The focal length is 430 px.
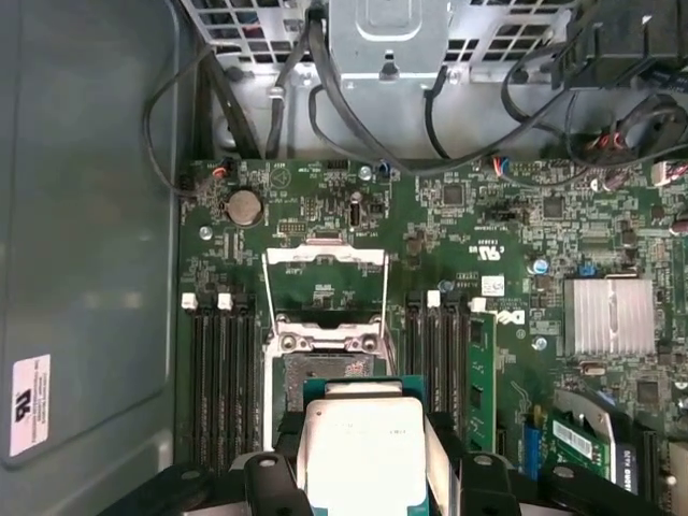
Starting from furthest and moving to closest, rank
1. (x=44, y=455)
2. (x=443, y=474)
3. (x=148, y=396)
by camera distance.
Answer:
1. (x=148, y=396)
2. (x=44, y=455)
3. (x=443, y=474)

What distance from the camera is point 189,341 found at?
0.818 ft

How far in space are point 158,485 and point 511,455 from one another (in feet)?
0.68

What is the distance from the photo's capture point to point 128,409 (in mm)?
203

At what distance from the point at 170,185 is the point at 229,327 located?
8.5 cm

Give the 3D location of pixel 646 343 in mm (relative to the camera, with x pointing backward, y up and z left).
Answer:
(-231, -44, -167)

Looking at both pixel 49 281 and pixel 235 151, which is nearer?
pixel 49 281

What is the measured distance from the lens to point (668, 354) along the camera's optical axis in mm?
241

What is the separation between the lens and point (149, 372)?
0.22 meters

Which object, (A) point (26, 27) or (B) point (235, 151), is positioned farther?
(B) point (235, 151)

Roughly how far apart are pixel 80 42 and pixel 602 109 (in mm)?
279

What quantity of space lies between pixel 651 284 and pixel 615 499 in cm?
19.4

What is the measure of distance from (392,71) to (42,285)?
15.4 cm

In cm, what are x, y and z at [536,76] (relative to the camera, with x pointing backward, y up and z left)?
(-26.8, 11.8, -12.4)

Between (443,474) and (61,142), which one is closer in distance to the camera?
(443,474)

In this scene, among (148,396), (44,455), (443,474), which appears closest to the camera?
(443,474)

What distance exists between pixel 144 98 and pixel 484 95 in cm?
19.8

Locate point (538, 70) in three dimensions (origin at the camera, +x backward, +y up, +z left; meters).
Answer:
(-0.266, 0.121, -0.124)

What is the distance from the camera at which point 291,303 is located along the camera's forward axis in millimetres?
250

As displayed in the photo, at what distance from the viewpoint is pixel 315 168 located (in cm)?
25.4

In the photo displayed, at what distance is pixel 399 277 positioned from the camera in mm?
249

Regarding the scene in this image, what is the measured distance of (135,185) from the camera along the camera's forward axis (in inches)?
8.28

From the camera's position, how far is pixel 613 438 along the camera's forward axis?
0.568 ft
